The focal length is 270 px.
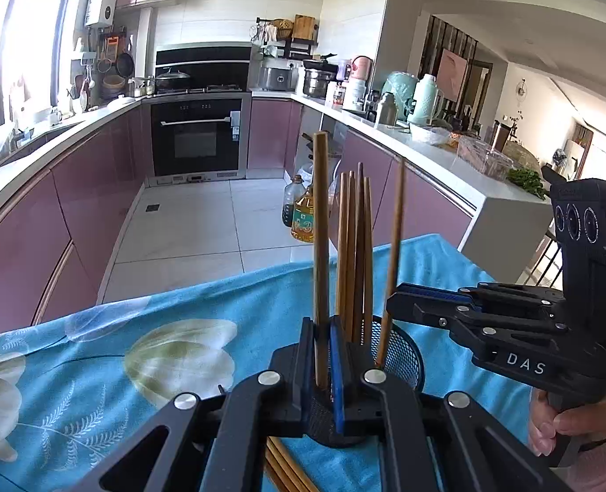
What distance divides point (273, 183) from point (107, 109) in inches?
60.46

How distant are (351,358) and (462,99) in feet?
14.18

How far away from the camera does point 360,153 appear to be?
45.01 inches

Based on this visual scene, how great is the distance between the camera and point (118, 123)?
1.30 meters

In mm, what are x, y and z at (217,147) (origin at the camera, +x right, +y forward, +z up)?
(-725, 2115, 836)

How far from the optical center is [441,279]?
40.0 centimetres

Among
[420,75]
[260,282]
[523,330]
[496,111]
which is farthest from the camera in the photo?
[496,111]

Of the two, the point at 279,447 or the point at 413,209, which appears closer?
the point at 279,447

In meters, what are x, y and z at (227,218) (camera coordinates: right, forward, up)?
(-0.520, 1.833, 0.189)

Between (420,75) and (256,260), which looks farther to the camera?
(420,75)

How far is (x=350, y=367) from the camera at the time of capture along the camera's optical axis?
3.33 inches

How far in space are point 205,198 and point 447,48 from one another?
3566mm

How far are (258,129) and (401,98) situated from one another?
1230 mm

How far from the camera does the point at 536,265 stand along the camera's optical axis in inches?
74.93

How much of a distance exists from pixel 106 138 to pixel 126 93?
3.726 ft

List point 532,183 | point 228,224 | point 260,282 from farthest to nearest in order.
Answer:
point 228,224
point 532,183
point 260,282

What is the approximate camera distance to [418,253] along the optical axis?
45.3 centimetres

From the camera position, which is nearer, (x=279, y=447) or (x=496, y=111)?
(x=279, y=447)

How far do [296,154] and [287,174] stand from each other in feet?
0.90

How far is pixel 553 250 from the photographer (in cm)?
188.6

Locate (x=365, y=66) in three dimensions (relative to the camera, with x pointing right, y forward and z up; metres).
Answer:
(0.371, 1.398, 1.126)

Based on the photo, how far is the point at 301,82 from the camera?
6.463 ft

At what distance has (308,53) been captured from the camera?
87.89 inches
